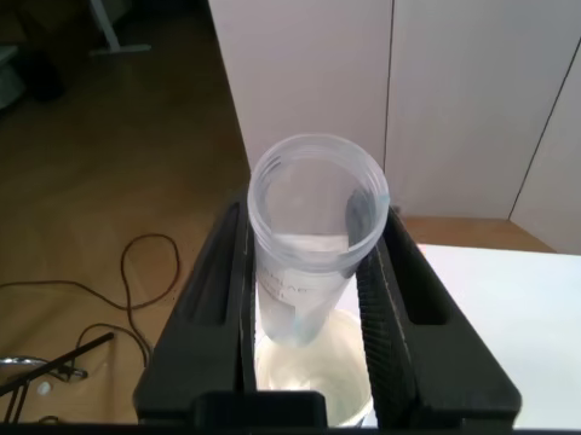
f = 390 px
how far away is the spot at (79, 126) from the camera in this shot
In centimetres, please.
210.3 centimetres

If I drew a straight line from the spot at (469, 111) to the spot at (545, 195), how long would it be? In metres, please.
0.347 metres

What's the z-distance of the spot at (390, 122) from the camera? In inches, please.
43.2 inches

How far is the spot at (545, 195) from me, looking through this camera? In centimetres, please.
114.5 centimetres

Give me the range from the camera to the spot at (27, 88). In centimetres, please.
246.7 centimetres

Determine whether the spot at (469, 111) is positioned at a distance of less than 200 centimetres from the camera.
yep

